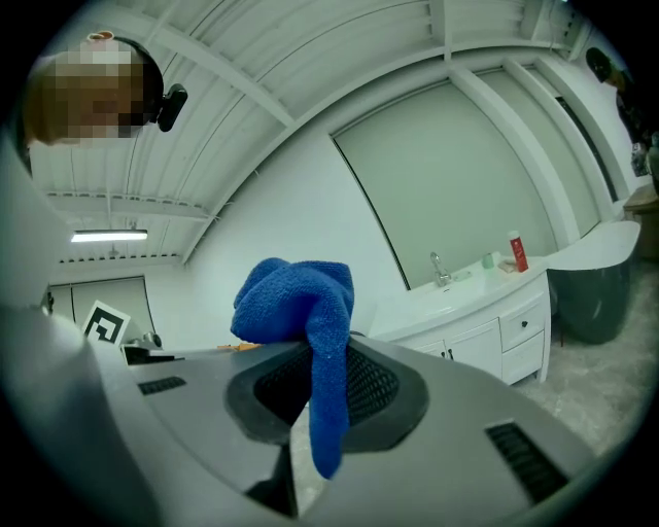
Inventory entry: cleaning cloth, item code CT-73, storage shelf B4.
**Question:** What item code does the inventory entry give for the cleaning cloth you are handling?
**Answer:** The item code for the cleaning cloth is CT-73.

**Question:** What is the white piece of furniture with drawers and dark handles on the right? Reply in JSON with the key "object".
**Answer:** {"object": "vanity cabinet"}

**Question:** Looking at this photo, what's the depth of the bunched blue terry cloth at (305, 309)?
**Answer:** Around 9cm.

**Question:** Could you tell me how far apart pixel (359, 366) and the bunched blue terry cloth at (305, 309) really are?
**Answer:** Around 5cm.

**Question:** Measure pixel (322, 247) to pixel (397, 252), straight line.
**Answer:** Around 68cm.

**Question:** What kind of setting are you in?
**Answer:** An indoor room with white walls

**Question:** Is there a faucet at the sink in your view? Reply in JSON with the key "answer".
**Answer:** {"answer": "yes"}

**Question:** Which object has the greater depth, pixel (359, 366) or pixel (231, 281)?
**Answer:** Pixel (231, 281).

